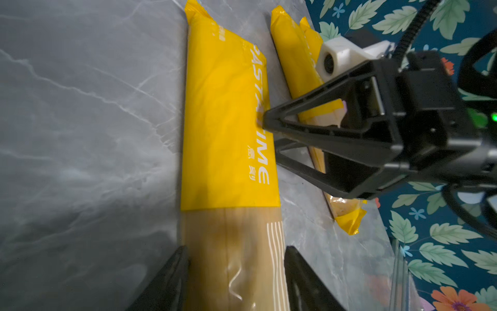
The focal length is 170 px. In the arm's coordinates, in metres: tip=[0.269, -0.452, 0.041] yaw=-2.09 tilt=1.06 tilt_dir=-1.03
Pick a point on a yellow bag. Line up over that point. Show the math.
Yellow bag: at (230, 177)
Where the gripper would land: (235, 257)
Error right in the image ≈ -0.005 m
Error up in the image ≈ 0.041 m
Image right, in the arm's axes = (cos(yaw), sin(yaw)) = (cos(-2.09), sin(-2.09)) = (-0.496, -0.868)
Image up, in the arm's axes = (-sin(yaw), cos(yaw)) = (0.868, -0.496)
Move = error right · image right + error up · image up = -0.005 · (-0.496, -0.868) + 0.041 · (0.868, -0.496) = (0.038, -0.016) m
Goal = tip + move = (0.269, -0.452) + (0.038, -0.016) = (0.307, -0.468) m
Length of the move = √(0.038² + (-0.016)²) = 0.041 m
Lined up already (within 0.02 m)? 0.041 ≥ 0.02, so no
